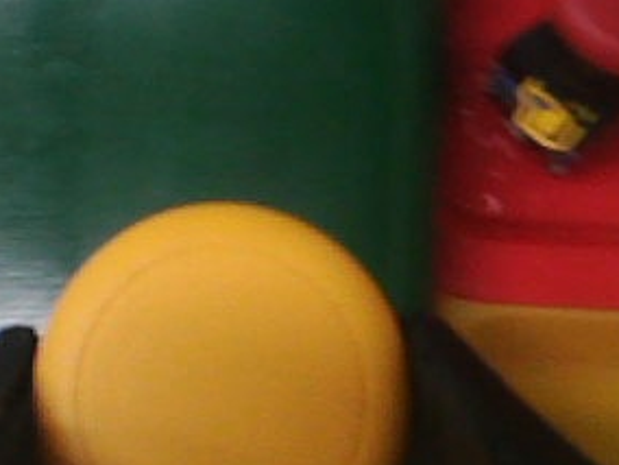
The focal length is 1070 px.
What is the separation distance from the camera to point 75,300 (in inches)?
4.12

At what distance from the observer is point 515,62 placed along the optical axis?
242mm

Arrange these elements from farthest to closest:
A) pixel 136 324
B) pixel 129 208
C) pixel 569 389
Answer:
pixel 569 389, pixel 129 208, pixel 136 324

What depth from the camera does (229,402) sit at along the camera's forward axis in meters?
0.101

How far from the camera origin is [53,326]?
10.5 cm

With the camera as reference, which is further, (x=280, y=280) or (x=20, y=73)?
(x=20, y=73)

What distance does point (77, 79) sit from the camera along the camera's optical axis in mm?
208

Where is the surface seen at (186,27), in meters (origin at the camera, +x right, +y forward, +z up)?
(-0.024, 0.210, 0.041)

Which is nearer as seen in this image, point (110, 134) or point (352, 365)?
point (352, 365)

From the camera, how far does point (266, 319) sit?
0.103 m

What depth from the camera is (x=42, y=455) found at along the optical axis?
0.103 meters

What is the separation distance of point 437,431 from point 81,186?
0.121 meters

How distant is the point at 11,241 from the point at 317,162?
0.060 m

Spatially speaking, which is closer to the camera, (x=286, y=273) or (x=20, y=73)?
(x=286, y=273)

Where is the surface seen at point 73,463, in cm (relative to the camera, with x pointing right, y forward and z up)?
(-2.2, 10.0, -2.1)

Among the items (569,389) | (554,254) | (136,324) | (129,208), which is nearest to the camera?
(136,324)

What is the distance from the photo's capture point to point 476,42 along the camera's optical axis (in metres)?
0.281

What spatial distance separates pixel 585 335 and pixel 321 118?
0.273 feet

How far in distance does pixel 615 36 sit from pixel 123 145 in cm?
9.5

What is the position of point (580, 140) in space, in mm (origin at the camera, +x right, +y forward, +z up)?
(59, 241, 20)

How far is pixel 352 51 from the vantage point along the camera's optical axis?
0.685 feet

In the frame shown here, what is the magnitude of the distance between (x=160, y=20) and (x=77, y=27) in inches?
0.67

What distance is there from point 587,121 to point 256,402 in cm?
15.5
